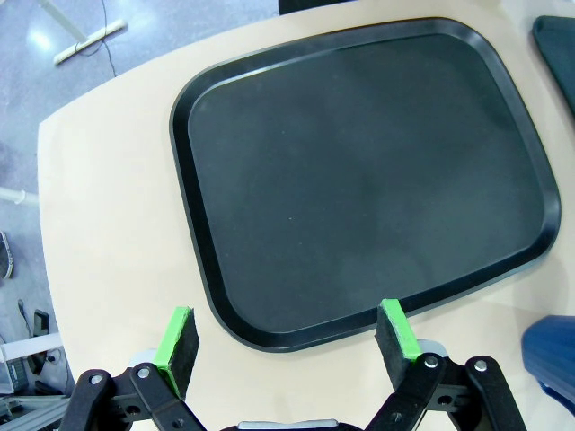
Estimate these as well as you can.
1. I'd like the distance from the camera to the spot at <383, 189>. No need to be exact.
27cm.
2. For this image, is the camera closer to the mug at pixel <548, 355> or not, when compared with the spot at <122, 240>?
Yes.
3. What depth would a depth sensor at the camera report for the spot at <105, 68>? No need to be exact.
135cm.
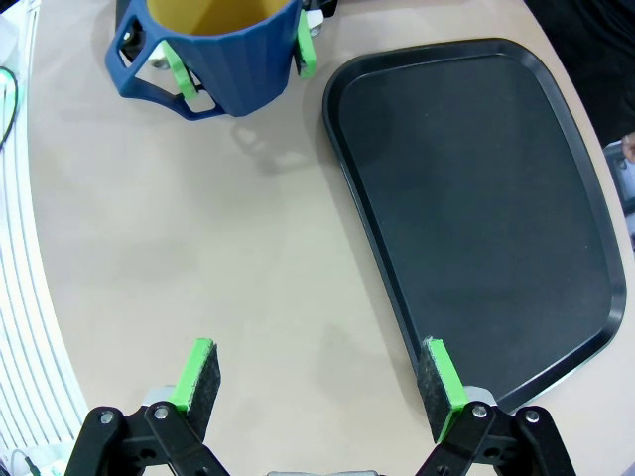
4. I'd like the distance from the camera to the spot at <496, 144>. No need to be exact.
30cm.
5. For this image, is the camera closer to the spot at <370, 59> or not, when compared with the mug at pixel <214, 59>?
No.
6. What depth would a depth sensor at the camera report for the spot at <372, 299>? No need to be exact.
28cm.
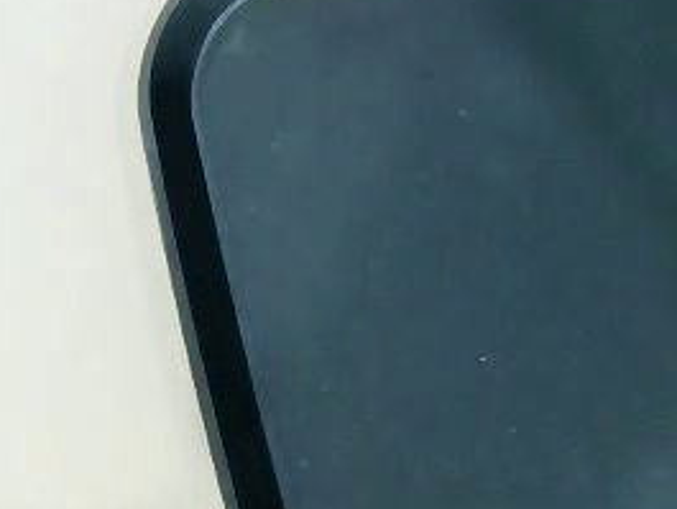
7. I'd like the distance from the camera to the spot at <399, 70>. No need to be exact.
30cm.
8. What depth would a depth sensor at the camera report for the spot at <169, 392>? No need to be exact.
29cm.
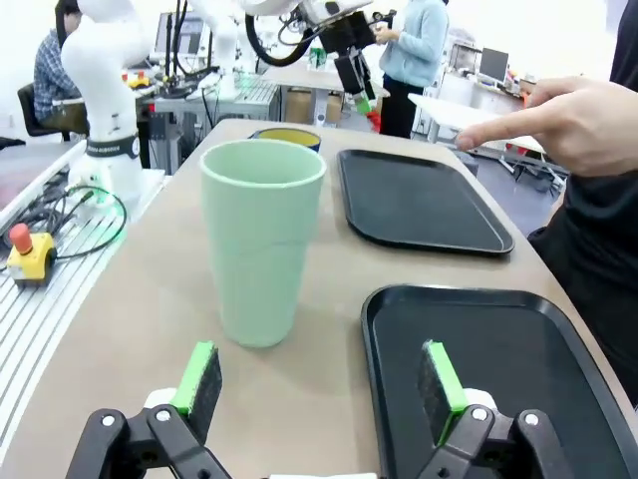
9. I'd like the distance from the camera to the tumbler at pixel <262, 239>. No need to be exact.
23cm.
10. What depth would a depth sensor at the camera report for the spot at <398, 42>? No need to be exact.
174cm.
